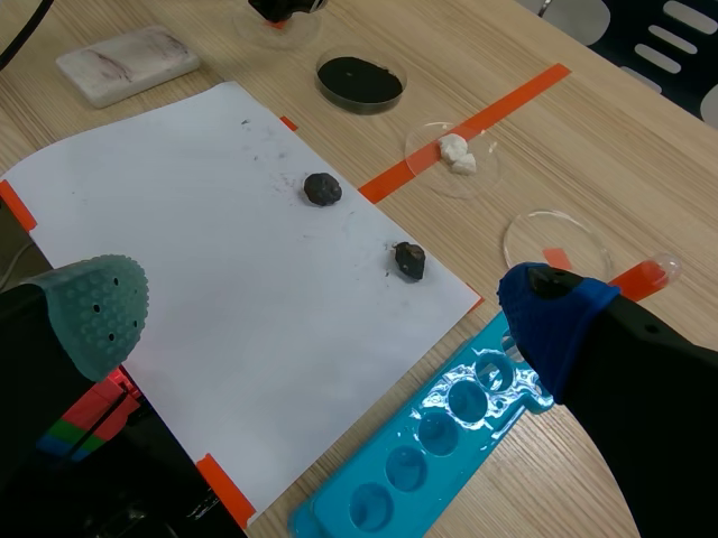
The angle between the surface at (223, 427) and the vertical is 90°.
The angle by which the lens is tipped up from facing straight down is 30°.
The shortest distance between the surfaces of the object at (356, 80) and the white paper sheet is 55 mm.
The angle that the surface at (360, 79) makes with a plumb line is 89°.
